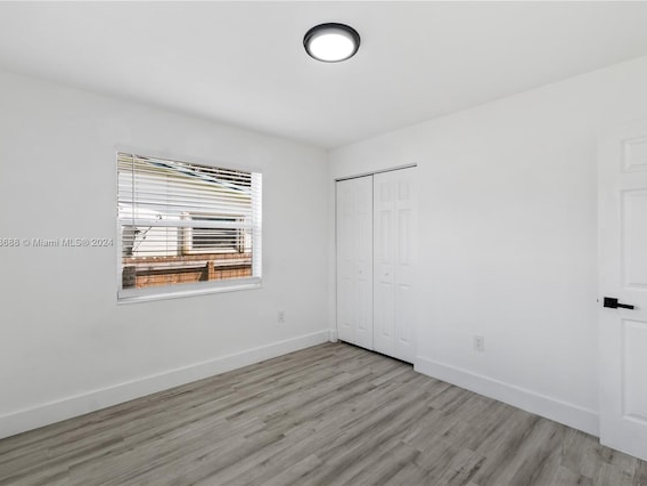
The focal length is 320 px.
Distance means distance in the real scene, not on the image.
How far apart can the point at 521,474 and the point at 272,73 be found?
3055 millimetres

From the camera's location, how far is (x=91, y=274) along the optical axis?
2.69 meters

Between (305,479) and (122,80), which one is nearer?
(305,479)

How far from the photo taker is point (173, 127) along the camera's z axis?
3076mm

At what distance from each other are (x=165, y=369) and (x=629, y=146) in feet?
13.2

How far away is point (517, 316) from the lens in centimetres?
264

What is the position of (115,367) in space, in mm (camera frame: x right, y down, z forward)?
(-1756, 1055, 2775)

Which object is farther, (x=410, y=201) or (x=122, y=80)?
(x=410, y=201)

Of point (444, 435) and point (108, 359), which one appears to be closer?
point (444, 435)

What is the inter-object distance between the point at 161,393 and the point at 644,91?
4382 mm

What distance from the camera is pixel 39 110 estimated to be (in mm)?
2476

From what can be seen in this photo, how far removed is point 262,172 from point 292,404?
242cm

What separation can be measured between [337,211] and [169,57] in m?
2.63

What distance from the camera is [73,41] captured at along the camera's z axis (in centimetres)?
201

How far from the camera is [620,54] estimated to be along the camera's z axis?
6.77 feet

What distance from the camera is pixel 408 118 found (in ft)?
10.5

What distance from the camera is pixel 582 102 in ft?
7.59

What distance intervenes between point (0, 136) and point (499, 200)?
12.6 ft

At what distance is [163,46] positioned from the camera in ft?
6.67

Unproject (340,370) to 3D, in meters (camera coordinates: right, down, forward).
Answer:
(0.18, 1.34, 3.39)

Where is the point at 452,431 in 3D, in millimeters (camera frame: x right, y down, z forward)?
(933, 1358, 2299)

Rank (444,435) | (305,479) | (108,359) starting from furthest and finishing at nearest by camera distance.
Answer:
(108,359) → (444,435) → (305,479)

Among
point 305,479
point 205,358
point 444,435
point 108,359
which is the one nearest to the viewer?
point 305,479
